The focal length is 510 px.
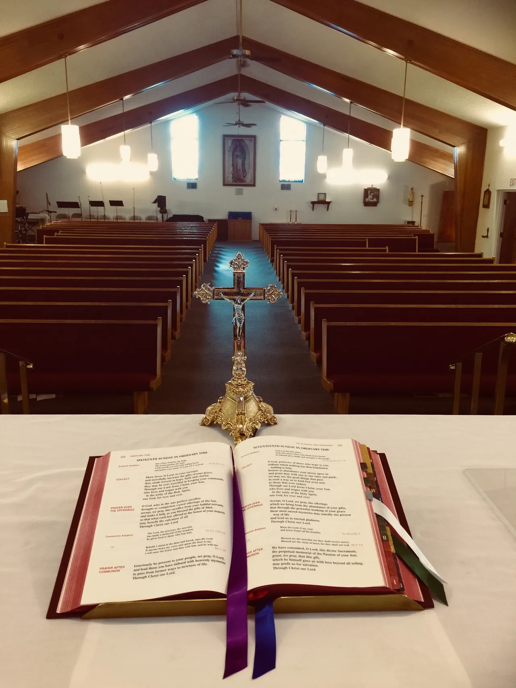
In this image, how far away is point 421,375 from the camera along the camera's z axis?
2.80 meters

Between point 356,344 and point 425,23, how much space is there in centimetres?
528

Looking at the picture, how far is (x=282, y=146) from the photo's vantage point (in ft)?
52.1

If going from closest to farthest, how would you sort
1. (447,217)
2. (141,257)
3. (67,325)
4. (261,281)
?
(67,325), (141,257), (261,281), (447,217)

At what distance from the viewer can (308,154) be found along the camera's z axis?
51.9 ft

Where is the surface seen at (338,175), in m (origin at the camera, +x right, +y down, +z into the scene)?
(2.50, -5.25, 15.92)

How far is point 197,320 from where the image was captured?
5516mm

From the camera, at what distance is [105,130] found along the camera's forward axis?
1240cm

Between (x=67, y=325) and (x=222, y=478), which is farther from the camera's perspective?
(x=67, y=325)

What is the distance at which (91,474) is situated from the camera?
2.98 feet

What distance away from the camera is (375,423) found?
4.05 feet

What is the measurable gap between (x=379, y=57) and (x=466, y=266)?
477 cm

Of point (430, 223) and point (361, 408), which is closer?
point (361, 408)

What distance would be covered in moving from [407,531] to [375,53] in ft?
28.1

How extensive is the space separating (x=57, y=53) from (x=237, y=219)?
31.7ft

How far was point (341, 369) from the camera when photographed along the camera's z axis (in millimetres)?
2881

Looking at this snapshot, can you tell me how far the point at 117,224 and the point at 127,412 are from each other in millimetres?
8375

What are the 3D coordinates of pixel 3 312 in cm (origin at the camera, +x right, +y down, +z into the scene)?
(-155, -19, 312)

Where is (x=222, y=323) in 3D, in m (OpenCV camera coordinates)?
(-0.37, -0.22, 5.37)

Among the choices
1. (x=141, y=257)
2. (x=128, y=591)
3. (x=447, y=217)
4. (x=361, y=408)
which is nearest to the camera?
(x=128, y=591)

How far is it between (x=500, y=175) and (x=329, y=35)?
3537 mm

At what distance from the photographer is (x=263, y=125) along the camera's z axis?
1569 centimetres

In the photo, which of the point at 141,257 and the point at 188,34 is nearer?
the point at 141,257
